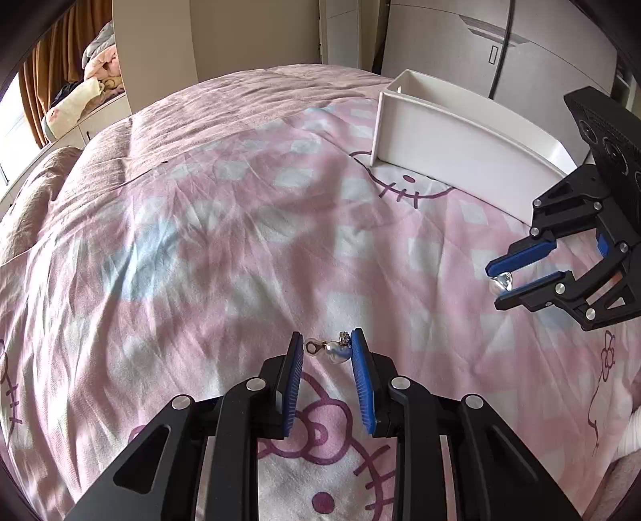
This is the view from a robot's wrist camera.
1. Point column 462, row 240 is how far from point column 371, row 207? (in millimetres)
Approx. 101 mm
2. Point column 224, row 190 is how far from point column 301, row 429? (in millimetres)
Approx. 215 mm
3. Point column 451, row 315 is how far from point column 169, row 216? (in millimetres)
Approx. 268 mm
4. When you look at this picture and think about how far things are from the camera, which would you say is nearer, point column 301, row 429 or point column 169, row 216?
Point column 301, row 429
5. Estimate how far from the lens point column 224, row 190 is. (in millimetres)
Approx. 219 mm
